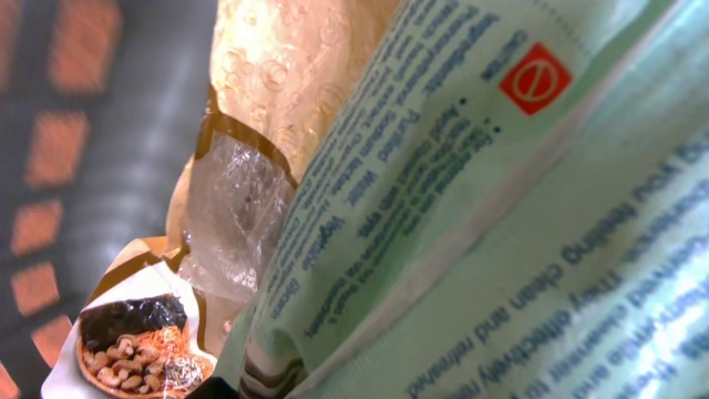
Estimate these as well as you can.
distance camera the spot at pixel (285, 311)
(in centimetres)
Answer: 6.7 cm
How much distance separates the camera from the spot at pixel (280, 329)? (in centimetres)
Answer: 6.7 cm
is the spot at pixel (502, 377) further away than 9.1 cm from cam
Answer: No
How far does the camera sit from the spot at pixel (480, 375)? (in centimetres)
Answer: 4.9 cm
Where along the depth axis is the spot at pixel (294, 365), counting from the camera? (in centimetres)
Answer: 6.9 cm
